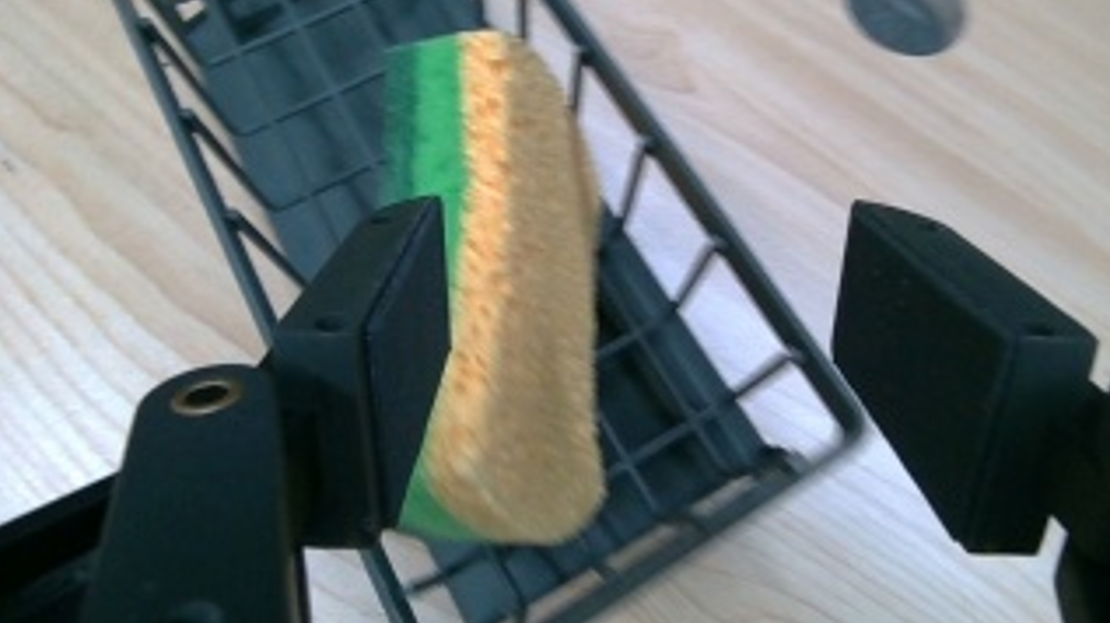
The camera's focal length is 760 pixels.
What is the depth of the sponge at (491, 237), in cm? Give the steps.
Physical size ≈ 9.1 cm
Edge pixels: (489, 29), (496, 544)
Size in pixels = √((496 - 489)² + (544 - 29)²) = 515 px
Depth = focal length · physical size / size in pixels = 760 · 9.1 / 515 = 13.4 cm
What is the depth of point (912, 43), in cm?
29.7
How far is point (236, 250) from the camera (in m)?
0.15
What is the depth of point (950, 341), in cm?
7.9
